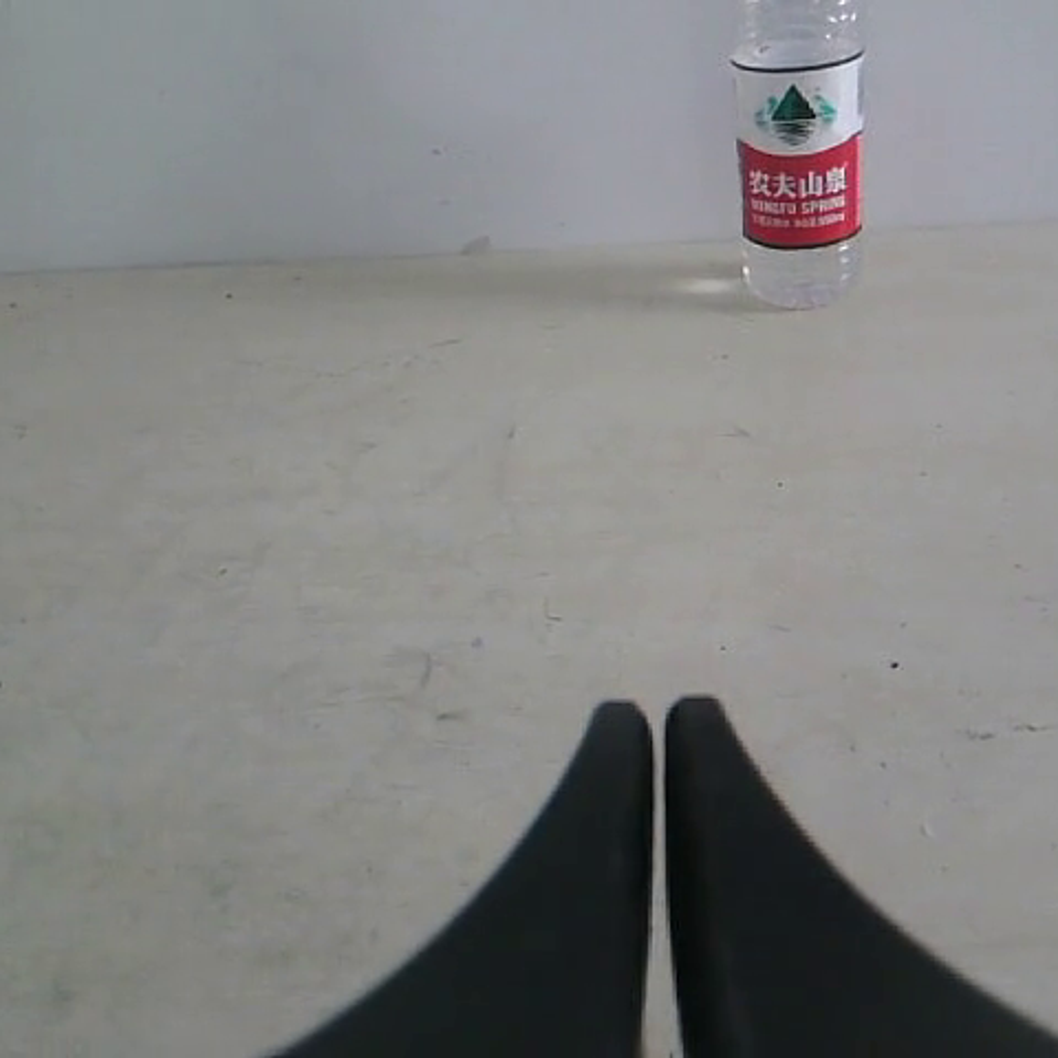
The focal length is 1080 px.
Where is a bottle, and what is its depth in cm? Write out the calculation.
Location: (794, 60)
Endpoints: (740, 155), (859, 151)
Size in pixels = √((859 − 740)² + (155 − 151)²) = 119 px
True size ≈ 5.8 cm
Depth = focal length × true size / size in pixels = 1080 × 5.8 / 119 = 52.6 cm
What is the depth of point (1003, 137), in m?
0.609
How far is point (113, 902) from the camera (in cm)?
32.2
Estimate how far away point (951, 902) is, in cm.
29.3
